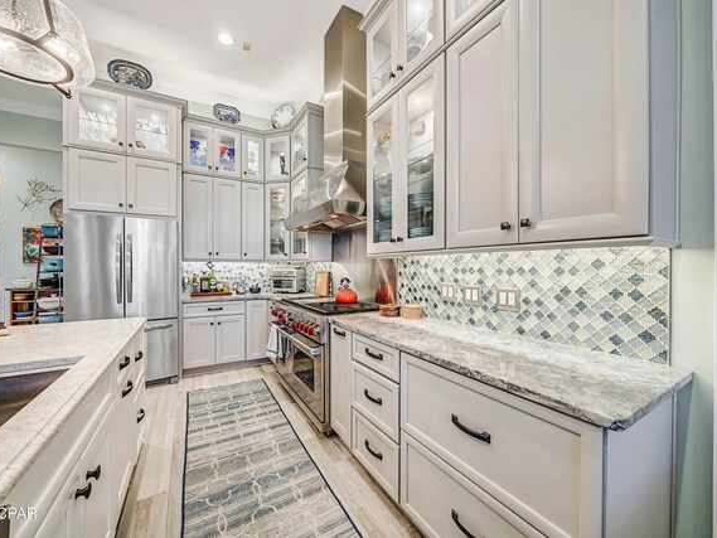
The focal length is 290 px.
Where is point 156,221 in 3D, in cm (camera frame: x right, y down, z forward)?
(-214, -50, 300)

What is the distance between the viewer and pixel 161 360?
120 inches

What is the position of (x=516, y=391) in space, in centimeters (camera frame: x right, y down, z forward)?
(48, 38, 92)

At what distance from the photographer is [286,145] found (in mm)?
3844

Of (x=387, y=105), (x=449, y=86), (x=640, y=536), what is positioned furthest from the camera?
(x=387, y=105)

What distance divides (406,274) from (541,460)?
1.55m

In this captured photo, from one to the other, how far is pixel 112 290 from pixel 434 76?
3329mm

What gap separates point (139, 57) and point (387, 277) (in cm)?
364

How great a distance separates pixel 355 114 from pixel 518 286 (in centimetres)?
206

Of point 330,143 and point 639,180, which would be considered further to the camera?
point 330,143

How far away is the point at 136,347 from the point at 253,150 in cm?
291

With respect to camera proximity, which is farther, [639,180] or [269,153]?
[269,153]

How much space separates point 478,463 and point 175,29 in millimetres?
4051

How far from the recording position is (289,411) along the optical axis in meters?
2.53

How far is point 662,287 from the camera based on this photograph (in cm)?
109

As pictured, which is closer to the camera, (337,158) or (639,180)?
(639,180)

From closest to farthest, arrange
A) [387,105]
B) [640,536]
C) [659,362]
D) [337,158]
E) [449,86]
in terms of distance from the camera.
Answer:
[640,536] → [659,362] → [449,86] → [387,105] → [337,158]

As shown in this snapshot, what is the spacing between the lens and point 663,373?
1.01 meters

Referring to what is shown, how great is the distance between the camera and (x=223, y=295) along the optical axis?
12.1ft

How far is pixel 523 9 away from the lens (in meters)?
1.16

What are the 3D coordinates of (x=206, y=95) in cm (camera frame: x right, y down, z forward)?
(-201, -228, 375)

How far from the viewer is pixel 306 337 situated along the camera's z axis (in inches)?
92.3

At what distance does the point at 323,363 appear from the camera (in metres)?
2.12
